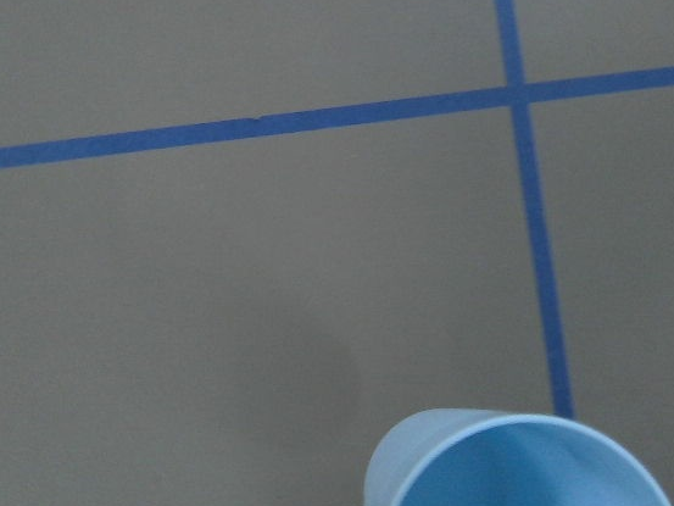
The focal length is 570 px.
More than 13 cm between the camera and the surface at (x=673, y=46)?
yes
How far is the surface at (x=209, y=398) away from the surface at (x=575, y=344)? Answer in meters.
Around 0.196 m, point to point.
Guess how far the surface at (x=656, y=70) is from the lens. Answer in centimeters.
Approximately 31.6 cm.
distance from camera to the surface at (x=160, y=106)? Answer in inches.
About 11.6 in from the camera.
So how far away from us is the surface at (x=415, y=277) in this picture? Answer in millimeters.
Roughly 301 mm.
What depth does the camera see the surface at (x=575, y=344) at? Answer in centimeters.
It's about 30.7 cm away.
